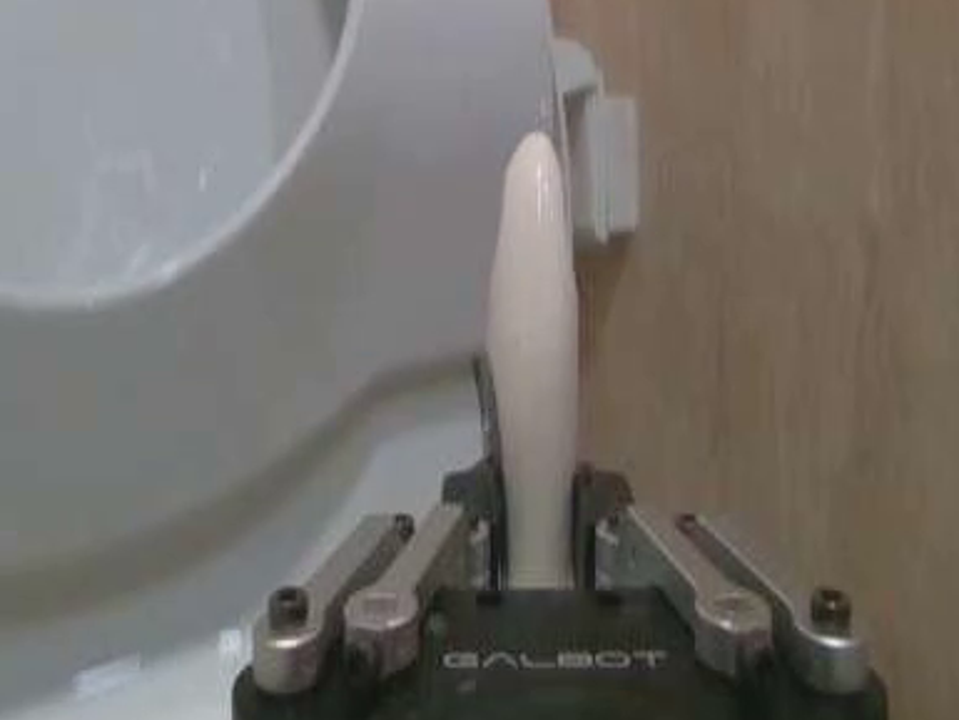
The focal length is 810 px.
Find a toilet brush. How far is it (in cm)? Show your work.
Position in the image: (531, 345)
Edges: (486, 362), (576, 360)
Span in pixels = √((576 − 486)² + (362 − 360)²) = 90 px
Actual span ≈ 2.1 cm
Distance = focal length × actual span ÷ span in pixels = 810 × 2.1 ÷ 90 = 18.9 cm
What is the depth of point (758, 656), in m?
0.119
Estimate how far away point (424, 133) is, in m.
0.290
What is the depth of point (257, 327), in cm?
25.4
